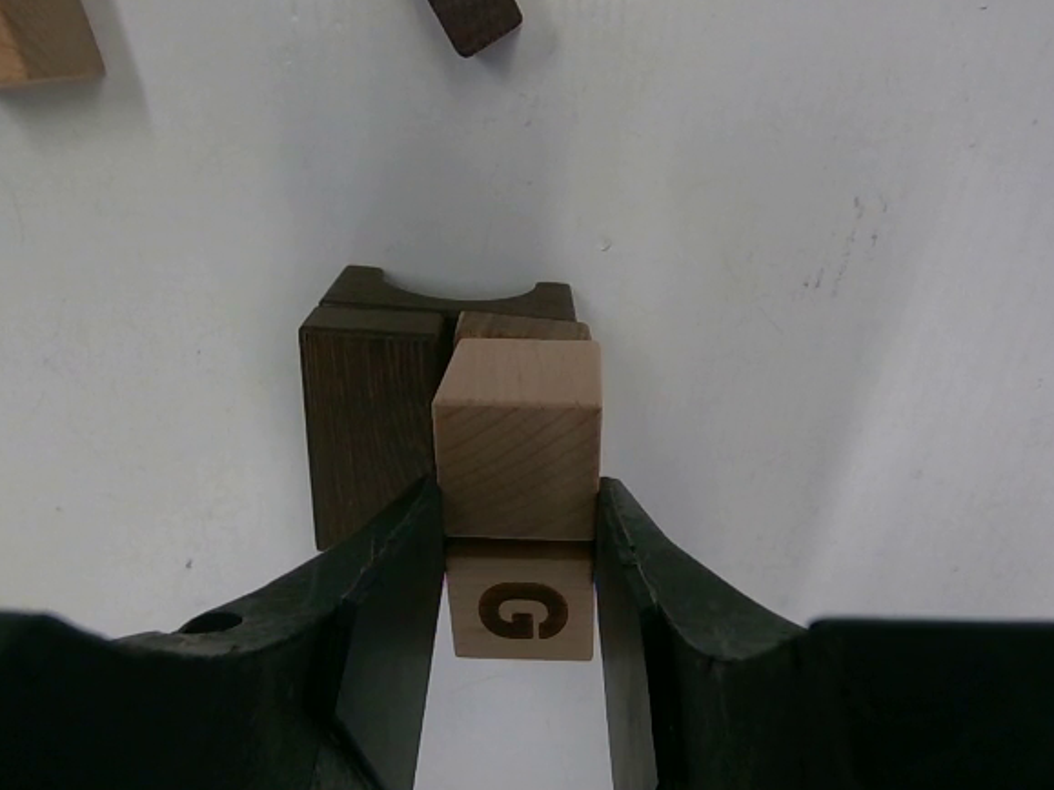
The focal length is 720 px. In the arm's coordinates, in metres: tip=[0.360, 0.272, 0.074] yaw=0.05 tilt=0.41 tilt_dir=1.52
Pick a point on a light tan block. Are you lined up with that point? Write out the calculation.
Light tan block: pixel (517, 401)
Going straight down, the gripper lands at: (520, 491)
Gap right in the image ≈ -0.001 m
Gap up in the image ≈ 0.028 m
Image right, in the arm's axes = (cos(yaw), sin(yaw)) = (cos(0.05), sin(0.05)) = (0.999, 0.050)
Image up, in the arm's axes = (-sin(yaw), cos(yaw)) = (-0.050, 0.999)
Move = gap right × image right + gap up × image up = -0.001 × (0.999, 0.050) + 0.028 × (-0.050, 0.999) = (-0.002, 0.028) m
Target = tip + move = (0.360, 0.272) + (-0.002, 0.028) = (0.358, 0.300) m
Length of the move = √((-0.002)² + 0.028²) = 0.028 m
Lined up (within 0.02 m)? 0.028 ≥ 0.02, so no
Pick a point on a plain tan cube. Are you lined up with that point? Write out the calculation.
Plain tan cube: pixel (19, 28)
Going straight down, the gripper lands at: (520, 491)
Gap right in the image ≈ -0.097 m
Gap up in the image ≈ 0.086 m
Image right, in the arm's axes = (cos(yaw), sin(yaw)) = (cos(0.05), sin(0.05)) = (0.999, 0.050)
Image up, in the arm's axes = (-sin(yaw), cos(yaw)) = (-0.050, 0.999)
Move = gap right × image right + gap up × image up = -0.097 × (0.999, 0.050) + 0.086 × (-0.050, 0.999) = (-0.101, 0.081) m
Target = tip + move = (0.360, 0.272) + (-0.101, 0.081) = (0.259, 0.353) m
Length of the move = √((-0.101)² + 0.081²) = 0.129 m
Lined up (within 0.02 m)? 0.129 ≥ 0.02, so no
